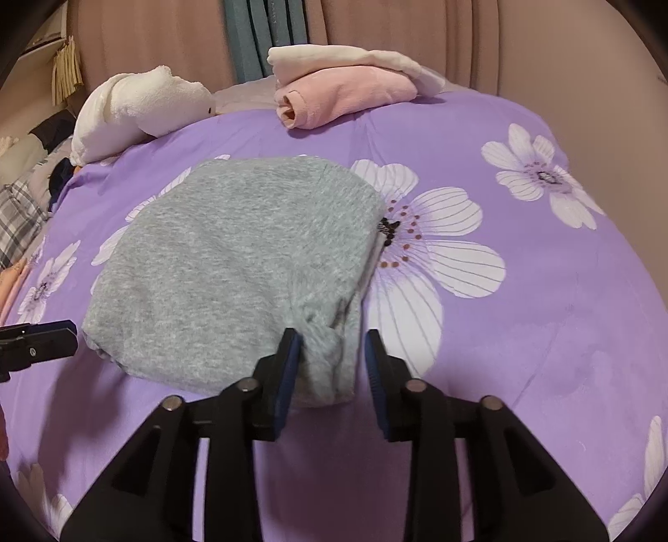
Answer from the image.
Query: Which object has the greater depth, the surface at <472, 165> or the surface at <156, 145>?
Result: surface at <156, 145>
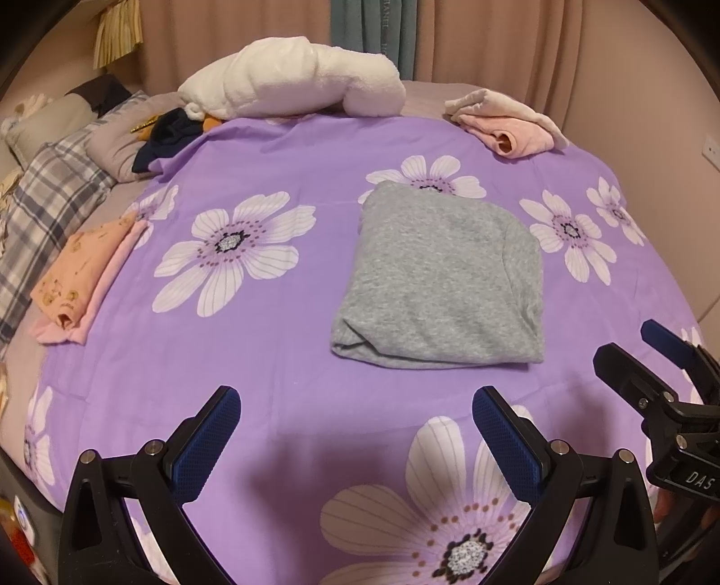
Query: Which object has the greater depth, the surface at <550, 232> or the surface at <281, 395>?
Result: surface at <550, 232>
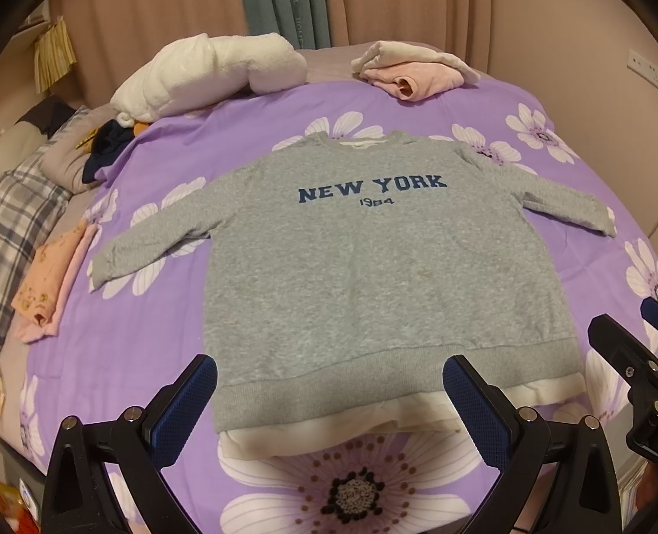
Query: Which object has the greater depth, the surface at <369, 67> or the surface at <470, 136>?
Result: surface at <369, 67>
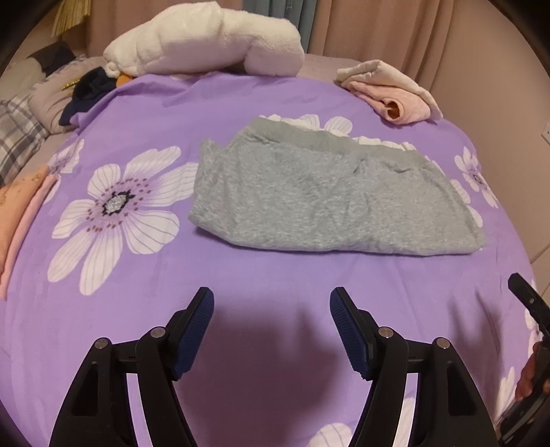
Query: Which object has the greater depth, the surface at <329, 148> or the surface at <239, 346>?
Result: surface at <329, 148>
